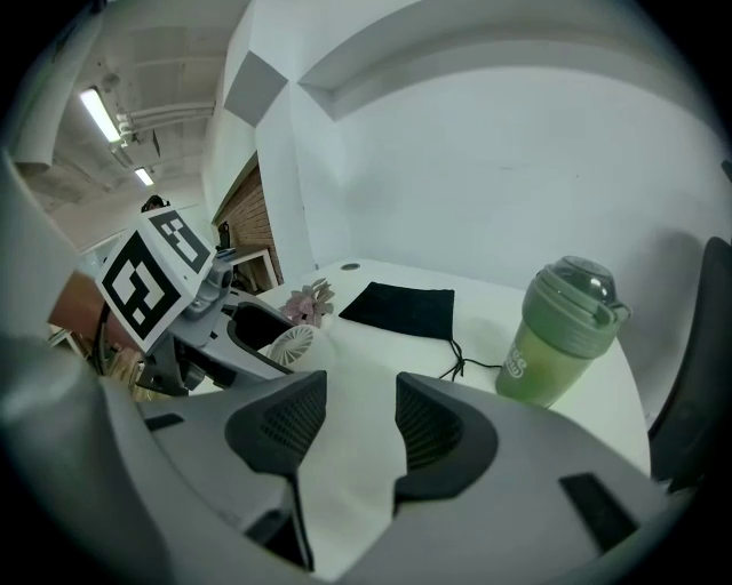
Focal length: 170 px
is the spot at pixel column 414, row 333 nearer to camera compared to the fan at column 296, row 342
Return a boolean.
false
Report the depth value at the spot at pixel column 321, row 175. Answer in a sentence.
It's 57.6 cm away.
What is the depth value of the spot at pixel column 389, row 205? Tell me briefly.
Roughly 55.4 cm.
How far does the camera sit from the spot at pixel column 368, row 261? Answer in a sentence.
The depth is 64.0 cm.
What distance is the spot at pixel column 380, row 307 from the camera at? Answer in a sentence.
The spot at pixel column 380, row 307 sits about 33.2 cm away.
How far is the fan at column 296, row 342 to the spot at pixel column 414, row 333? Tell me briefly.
About 17.8 cm apart.
